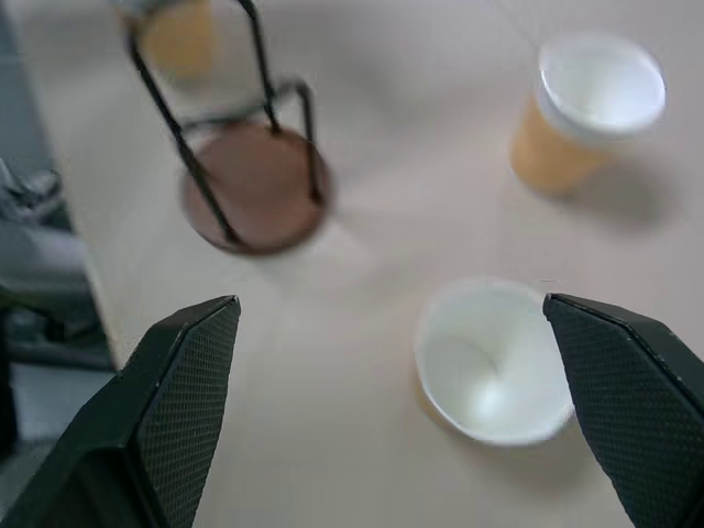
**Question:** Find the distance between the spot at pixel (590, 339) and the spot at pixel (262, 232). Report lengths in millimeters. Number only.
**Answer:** 234

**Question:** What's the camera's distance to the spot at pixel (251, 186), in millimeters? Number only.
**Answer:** 304

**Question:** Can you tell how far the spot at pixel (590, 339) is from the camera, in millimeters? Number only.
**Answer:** 85

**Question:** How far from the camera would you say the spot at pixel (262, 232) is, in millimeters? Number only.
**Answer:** 292

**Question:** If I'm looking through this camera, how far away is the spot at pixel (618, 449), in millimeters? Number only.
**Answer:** 75

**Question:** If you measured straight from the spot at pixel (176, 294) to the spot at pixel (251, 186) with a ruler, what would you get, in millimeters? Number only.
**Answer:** 88

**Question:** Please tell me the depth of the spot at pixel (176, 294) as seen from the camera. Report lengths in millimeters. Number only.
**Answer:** 282

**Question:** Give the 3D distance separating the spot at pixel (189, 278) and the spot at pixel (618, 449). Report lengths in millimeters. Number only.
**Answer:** 260

